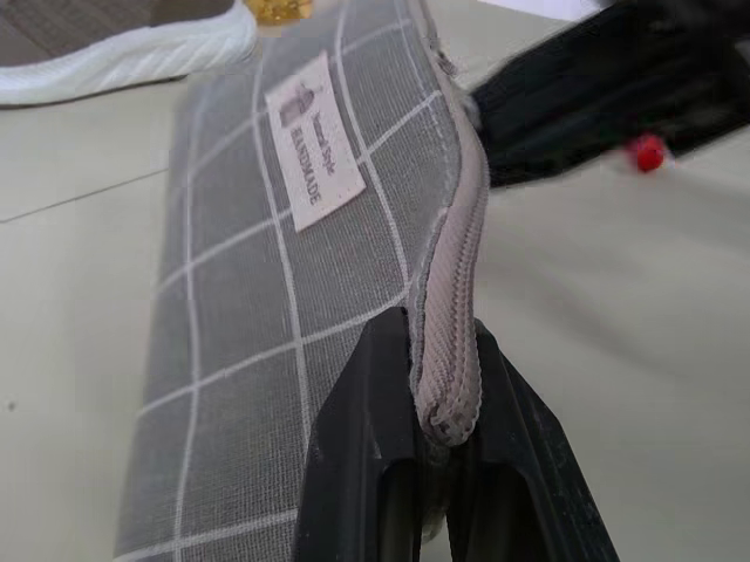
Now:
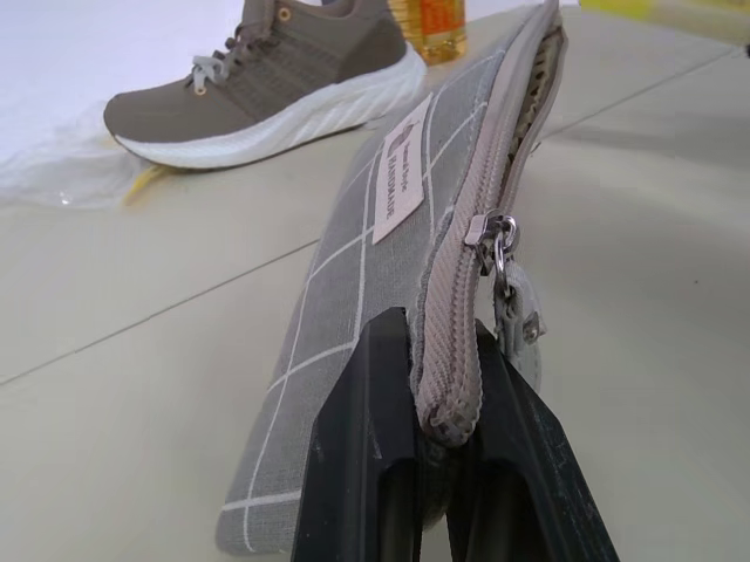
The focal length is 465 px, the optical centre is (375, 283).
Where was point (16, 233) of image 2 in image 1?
out of view
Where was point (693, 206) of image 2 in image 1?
hidden
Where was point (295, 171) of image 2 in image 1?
[100, 117]
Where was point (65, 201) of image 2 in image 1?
out of view
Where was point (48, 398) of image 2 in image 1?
out of view
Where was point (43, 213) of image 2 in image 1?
out of view
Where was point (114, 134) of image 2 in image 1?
out of view
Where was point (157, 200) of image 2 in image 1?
out of view
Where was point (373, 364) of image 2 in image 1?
on the gripper
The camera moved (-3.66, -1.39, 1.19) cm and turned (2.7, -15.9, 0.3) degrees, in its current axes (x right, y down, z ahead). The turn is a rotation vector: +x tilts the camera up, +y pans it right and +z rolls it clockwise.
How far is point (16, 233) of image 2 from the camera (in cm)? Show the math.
Match in image 1: out of view, so can't triangulate
Depth by eye ~ 34.7 cm
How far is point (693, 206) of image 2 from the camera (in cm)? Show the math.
Match in image 1: hidden, so can't triangulate
Depth by eye ~ 23.6 cm
